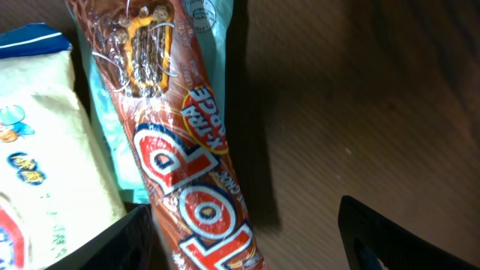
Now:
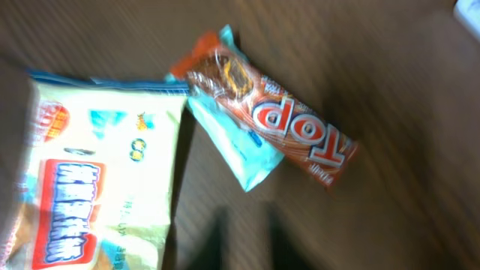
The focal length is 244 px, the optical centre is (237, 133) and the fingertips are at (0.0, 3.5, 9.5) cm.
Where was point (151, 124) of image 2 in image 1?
[26, 128]
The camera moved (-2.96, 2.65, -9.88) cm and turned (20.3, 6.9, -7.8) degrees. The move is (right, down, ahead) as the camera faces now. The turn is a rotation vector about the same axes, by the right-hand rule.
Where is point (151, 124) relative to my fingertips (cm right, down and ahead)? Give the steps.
Match in image 1: (26, 128)
Lens distortion: small
Corrected for the turn = (26, 128) rotated by (-20.3, -6.9, 7.8) degrees = (-45, 186)
Parallax in x = -45 - 151 = -196 px
Pixels from centre = -45 - 237 = -282 px
Depth = (focal length * move right - pixels from centre * move ahead) / parallax = (244 * (-2.96) - (-282) * (-9.88)) / (-196) = (-722.24 - 2786.16) / (-196) = -3508.4 / (-196) = 17.9 cm
Right of the camera = (x - centre x) * depth / focal length = (151 - 237) * 17.9 / 244 = -6.3 cm
Down from the camera = (y - centre y) * depth / focal length = (124 - 133) * 17.9 / 244 = -0.7 cm
From the fingertips = (right, down, depth) - fingertips = (-6.3, -0.7, 17.9) - (0.0, 3.5, 9.5) = (-6.3, -4.2, 8.4) cm
Between the fingers? no
